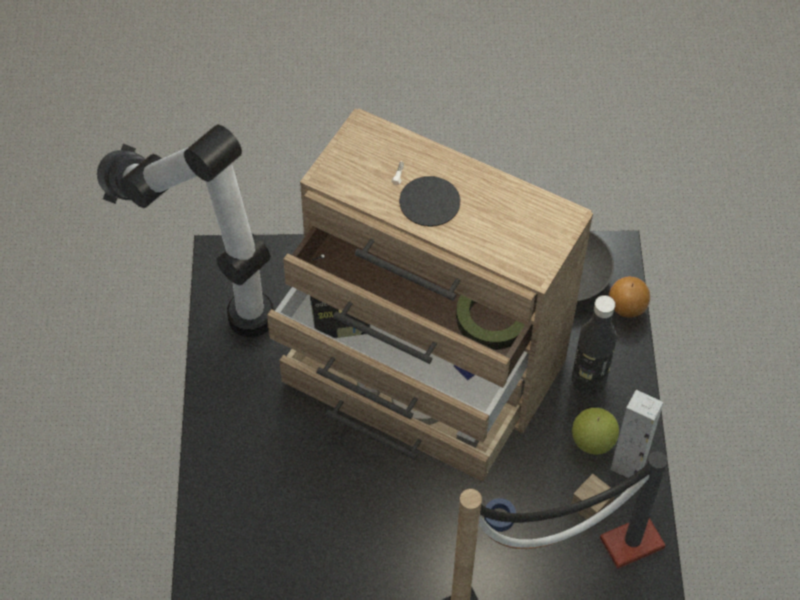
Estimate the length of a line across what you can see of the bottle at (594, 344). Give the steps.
Real size ≈ 5.9 cm
Edges: (578, 341), (614, 348)
Apparent size = √((614 - 578)² + (348 - 341)²) = 37 px
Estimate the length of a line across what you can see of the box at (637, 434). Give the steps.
Real size ≈ 5.0 cm
Edges: (621, 430), (652, 439)
Apparent size = √((652 - 621)² + (439 - 430)²) = 32 px
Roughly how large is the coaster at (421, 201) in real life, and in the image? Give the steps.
Real size ≈ 9.0 cm
Edges: (399, 201), (460, 201)
Apparent size = 460 - 399 = 61 px
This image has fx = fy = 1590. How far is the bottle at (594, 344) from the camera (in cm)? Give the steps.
Depth = focal length · real size / apparent size = 1590 · 5.9 / 37 = 253.5 cm
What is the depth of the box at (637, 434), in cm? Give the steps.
Depth = focal length · real size / apparent size = 1590 · 5.0 / 32 = 248.4 cm
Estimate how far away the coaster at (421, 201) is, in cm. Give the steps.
Depth = focal length · real size / apparent size = 1590 · 9.0 / 61 = 234.6 cm
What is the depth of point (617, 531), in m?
2.515
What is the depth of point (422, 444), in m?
2.575
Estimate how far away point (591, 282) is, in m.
2.785
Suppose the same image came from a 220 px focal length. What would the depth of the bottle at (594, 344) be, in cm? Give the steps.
Depth = focal length · real size / apparent size = 220 · 5.9 / 37 = 35.1 cm
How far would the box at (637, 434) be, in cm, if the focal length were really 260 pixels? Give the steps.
Depth = focal length · real size / apparent size = 260 · 5.0 / 32 = 40.6 cm
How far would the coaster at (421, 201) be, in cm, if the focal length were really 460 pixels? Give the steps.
Depth = focal length · real size / apparent size = 460 · 9.0 / 61 = 67.9 cm
